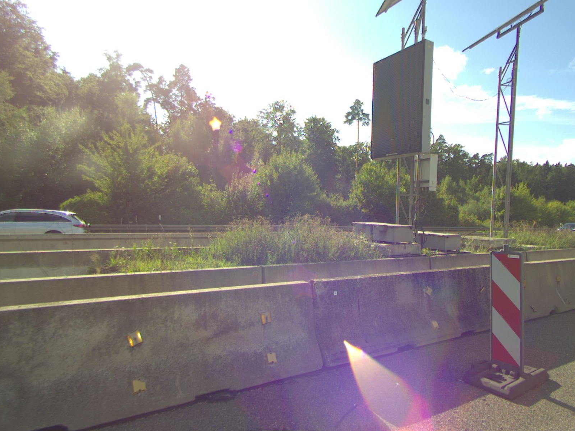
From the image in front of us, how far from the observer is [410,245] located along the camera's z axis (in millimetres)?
6916

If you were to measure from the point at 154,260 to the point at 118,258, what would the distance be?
641 mm

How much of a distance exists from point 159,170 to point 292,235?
23.4 m

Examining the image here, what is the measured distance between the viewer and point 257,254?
5560mm

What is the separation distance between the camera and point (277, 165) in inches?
1226

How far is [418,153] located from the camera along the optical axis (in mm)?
7755

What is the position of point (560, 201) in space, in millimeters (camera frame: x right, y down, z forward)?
(48725, -2416, 64045)

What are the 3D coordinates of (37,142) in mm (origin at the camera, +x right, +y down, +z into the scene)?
(-25789, -7293, 36150)

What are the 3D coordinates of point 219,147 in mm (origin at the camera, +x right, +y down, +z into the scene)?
(-10008, -9652, 51783)

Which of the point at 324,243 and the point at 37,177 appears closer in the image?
the point at 324,243

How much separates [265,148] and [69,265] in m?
60.9

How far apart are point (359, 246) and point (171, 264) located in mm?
3426

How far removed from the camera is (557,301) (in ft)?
20.2

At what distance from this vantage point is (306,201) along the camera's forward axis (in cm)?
3171

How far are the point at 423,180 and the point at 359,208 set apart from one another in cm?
2734

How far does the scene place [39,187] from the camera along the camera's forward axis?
35034 mm

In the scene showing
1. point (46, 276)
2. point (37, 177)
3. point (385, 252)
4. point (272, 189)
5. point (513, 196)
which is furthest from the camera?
point (513, 196)

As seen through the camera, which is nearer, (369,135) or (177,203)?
(369,135)

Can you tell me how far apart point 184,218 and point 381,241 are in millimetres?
21252

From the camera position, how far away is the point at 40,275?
4.96 meters

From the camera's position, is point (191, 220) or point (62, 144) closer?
point (191, 220)

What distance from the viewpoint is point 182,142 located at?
49128 mm

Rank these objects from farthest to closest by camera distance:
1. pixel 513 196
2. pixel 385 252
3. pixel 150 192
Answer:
pixel 513 196 → pixel 150 192 → pixel 385 252
